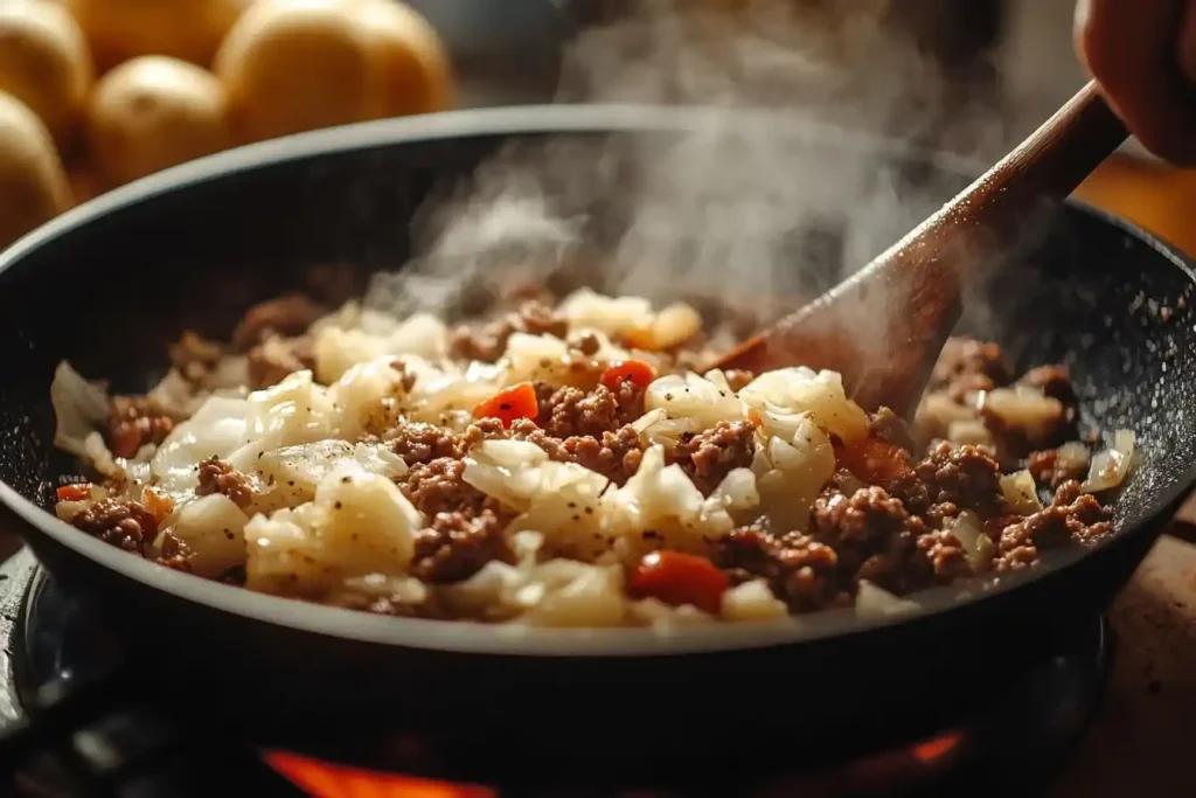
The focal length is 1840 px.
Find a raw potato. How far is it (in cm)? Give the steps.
Pixel: (155, 117)
Opposite edges: (88, 138), (226, 95)
Size in pixels = sqrt((226 - 88)^2 + (138 - 95)^2) = 145 px
Actual size: about 4.8 cm
Depth = focal length * actual size / size in pixels = 1840 * 4.8 / 145 = 60.9 cm
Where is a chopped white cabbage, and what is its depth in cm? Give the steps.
Pixel: (333, 535)
Opposite edges: (245, 568), (414, 507)
Size in pixels = sqrt((414 - 245)^2 + (568 - 507)^2) = 180 px
Actual size: about 4.0 cm
Depth = focal length * actual size / size in pixels = 1840 * 4.0 / 180 = 40.9 cm
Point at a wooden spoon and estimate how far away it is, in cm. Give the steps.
Pixel: (934, 269)
Opposite edges: (751, 369), (1110, 111)
Size in pixels = sqrt((1110 - 751)^2 + (369 - 111)^2) = 442 px
Actual size: about 12.1 cm
Depth = focal length * actual size / size in pixels = 1840 * 12.1 / 442 = 50.4 cm
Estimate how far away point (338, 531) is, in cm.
41.1
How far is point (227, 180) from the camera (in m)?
0.545
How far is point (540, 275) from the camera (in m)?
0.597
